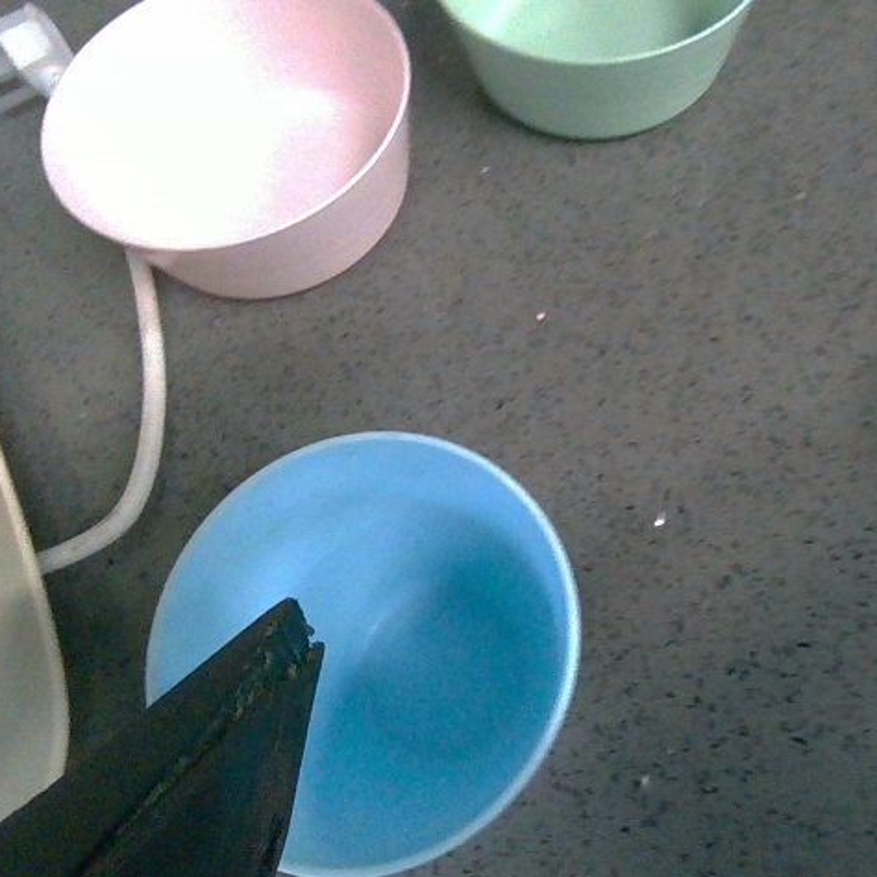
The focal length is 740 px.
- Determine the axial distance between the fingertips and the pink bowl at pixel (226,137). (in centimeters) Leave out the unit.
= 23.1
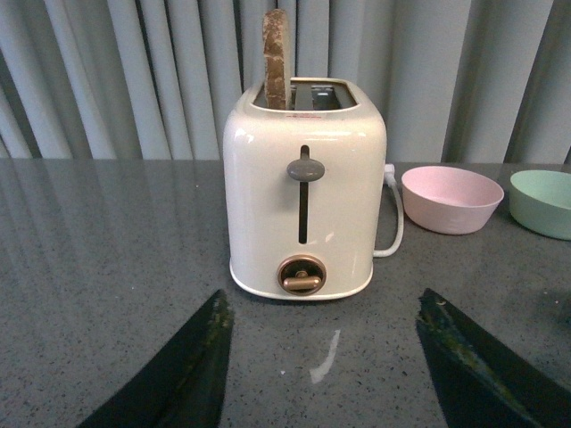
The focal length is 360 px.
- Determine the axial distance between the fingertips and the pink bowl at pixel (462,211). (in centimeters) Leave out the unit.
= 26.5
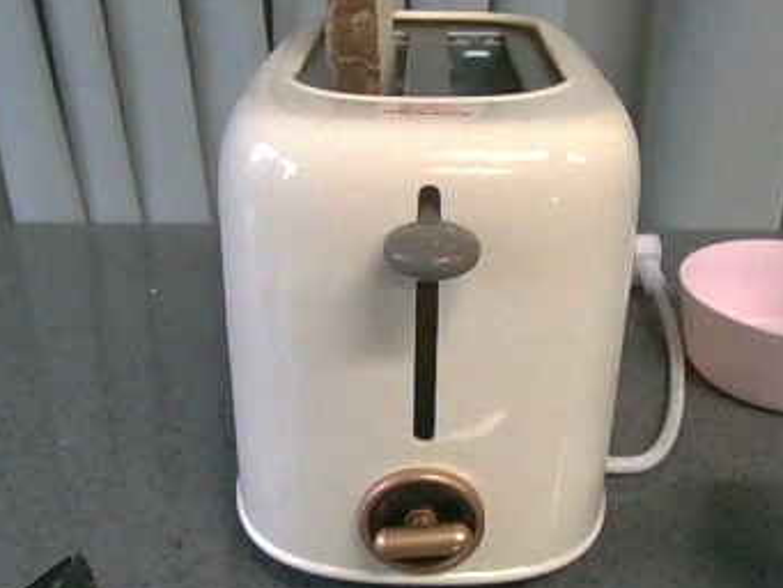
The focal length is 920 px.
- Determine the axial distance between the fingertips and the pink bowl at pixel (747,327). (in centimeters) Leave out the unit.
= 28.0
